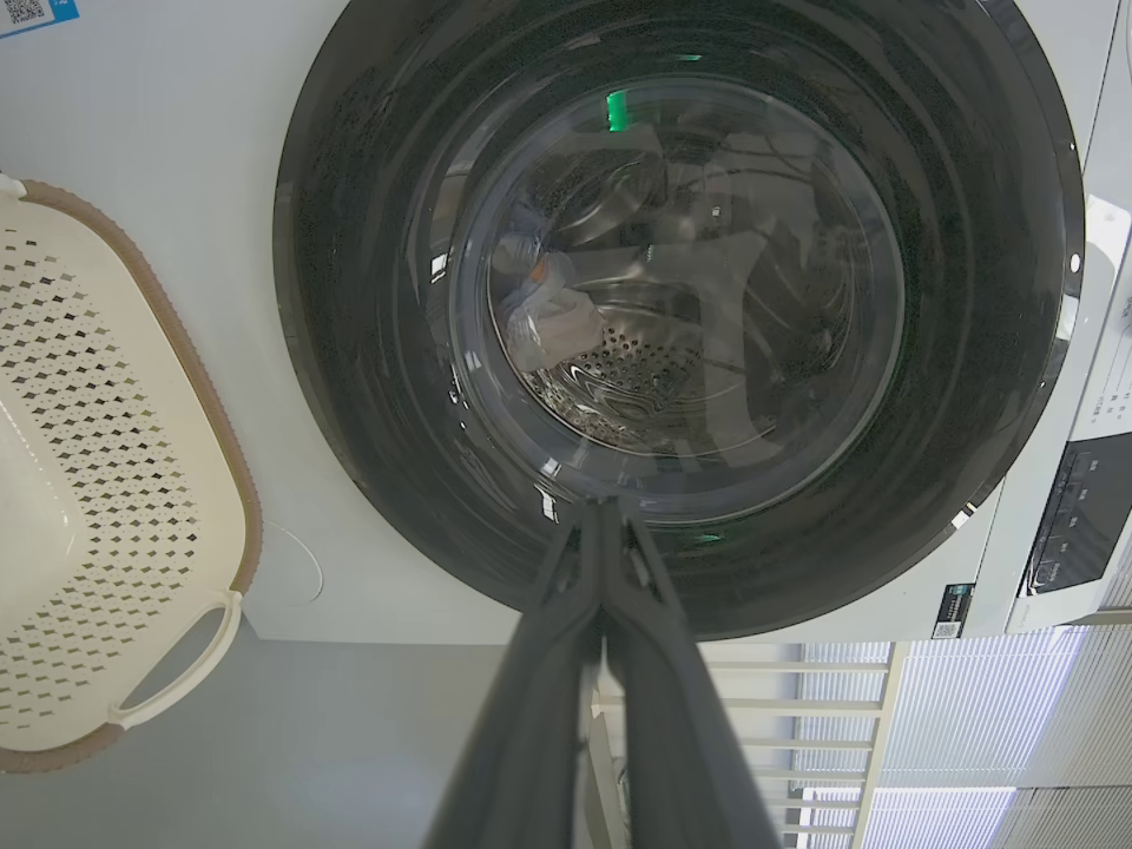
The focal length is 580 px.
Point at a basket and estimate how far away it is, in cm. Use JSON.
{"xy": [60, 499], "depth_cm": 39.0}
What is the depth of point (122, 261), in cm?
32.2
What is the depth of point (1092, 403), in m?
0.337
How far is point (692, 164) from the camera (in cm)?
33.1
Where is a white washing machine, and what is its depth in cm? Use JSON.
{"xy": [690, 257], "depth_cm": 36.0}
